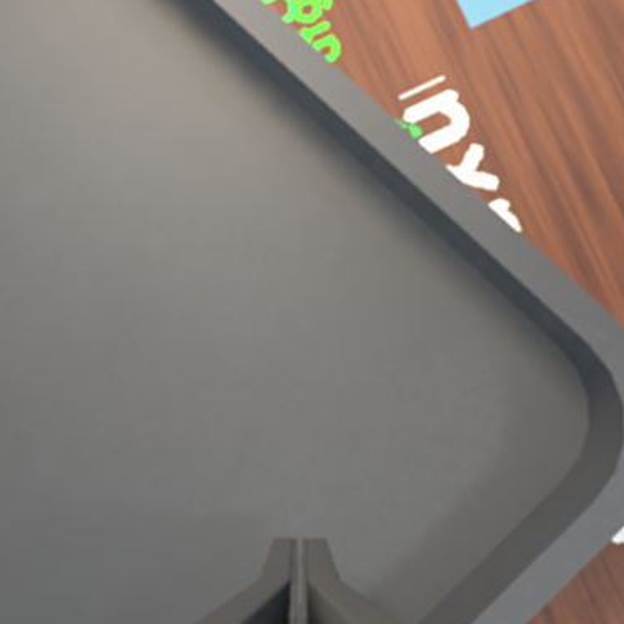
tool-frame planar end effector move to the tray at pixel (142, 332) - Left by 4.1 centimetres and up by 5.0 centimetres
the spot at pixel (239, 525) left or right of hand - Left
end effector approach offset of the tray - 3.3 centimetres
planar fingertip move to the spot at pixel (39, 419) - Left by 6.9 centimetres and up by 2.7 centimetres
up-down alignment to the spot at pixel (17, 22), tool frame - Up by 13.5 centimetres
the spot at pixel (17, 22) L/R of the fingertips - Left
forward fingertip travel left to the spot at pixel (17, 22) - 5.0 centimetres
